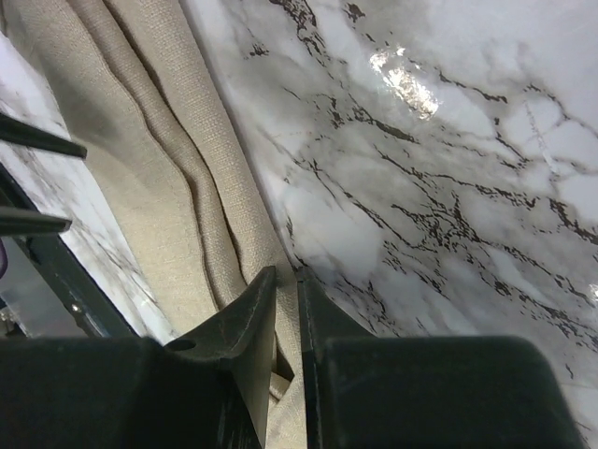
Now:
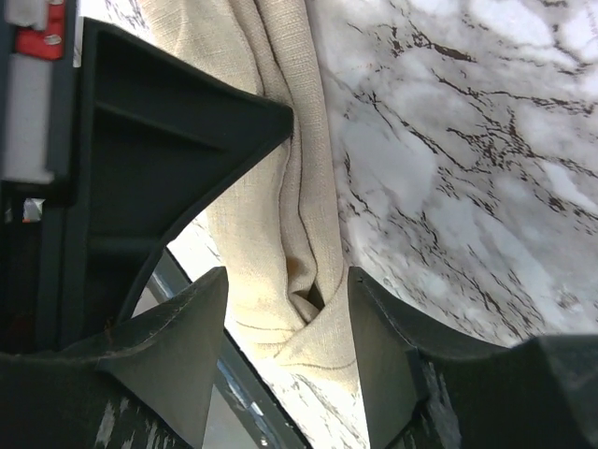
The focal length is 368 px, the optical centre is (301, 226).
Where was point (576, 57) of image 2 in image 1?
[518, 152]
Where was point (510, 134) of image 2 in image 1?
[455, 217]
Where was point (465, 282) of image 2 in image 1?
hidden
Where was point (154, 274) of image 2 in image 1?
[87, 313]
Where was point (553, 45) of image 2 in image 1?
[495, 137]
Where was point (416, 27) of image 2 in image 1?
[356, 101]
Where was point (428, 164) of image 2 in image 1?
[373, 237]
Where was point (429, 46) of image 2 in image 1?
[370, 121]
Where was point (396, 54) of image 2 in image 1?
[337, 125]
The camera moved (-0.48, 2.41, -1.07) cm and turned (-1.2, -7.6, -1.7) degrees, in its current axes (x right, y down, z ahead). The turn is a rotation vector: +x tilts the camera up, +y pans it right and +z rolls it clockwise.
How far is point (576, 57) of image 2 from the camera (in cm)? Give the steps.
Match in image 1: (518, 152)
Lens distortion: small
With the camera's turn undone = (518, 152) rotated by (1.2, 7.6, 1.7) degrees = (594, 144)
Disparity in y = 144 - 57 = 87 px
Pixels from centre = 144 - 226 = -82 px
Depth = (focal length * move down - pixels from centre * move ahead) / disparity = (368 * 2.41 - (-82) * (-1.07)) / 87 = (886.88 - 87.74) / 87 = 799.14 / 87 = 9.2 cm
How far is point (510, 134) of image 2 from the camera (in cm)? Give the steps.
Match in image 1: (455, 217)
Lens distortion: small
With the camera's turn undone = (455, 217) rotated by (1.2, 7.6, 1.7) degrees = (517, 214)
Disparity in y = 214 - 134 = 80 px
Pixels from centre = 214 - 226 = -12 px
Depth = (focal length * move down - pixels from centre * move ahead) / disparity = (368 * 2.41 - (-12) * (-1.07)) / 80 = (886.88 - 12.84) / 80 = 874.04 / 80 = 10.9 cm
